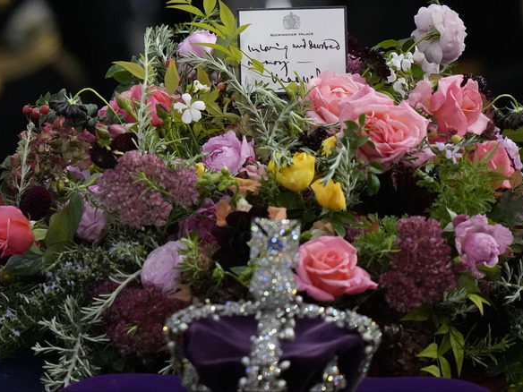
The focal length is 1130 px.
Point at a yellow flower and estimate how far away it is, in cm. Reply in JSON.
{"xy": [295, 172], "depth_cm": 109.5}
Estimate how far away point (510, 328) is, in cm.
113.4
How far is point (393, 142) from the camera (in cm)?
115.6
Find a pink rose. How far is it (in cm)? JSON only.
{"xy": [384, 125], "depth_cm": 116.2}
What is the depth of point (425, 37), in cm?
139.5
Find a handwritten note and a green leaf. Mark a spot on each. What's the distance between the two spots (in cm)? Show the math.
Handwritten note: at (293, 43), depth ≈ 133.4 cm
Green leaf: at (64, 222), depth ≈ 115.3 cm
Difference in the image plane ≈ 32.1 cm
Depth difference = 133.4 − 115.3 = 18.1 cm
Total distance = √(difference in the image plane² + depth difference²) = √(32.1² + 18.1²) = 36.9 cm
